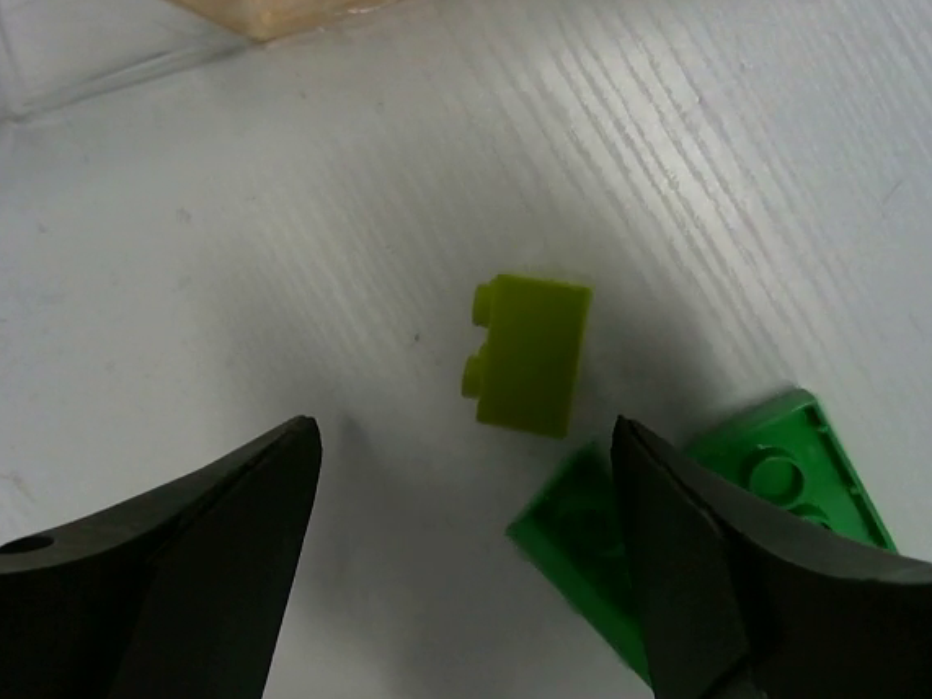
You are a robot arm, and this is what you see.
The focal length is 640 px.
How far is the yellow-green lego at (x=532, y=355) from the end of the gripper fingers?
That's about 30mm.
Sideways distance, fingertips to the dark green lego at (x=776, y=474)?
About 73mm to the right, I think.
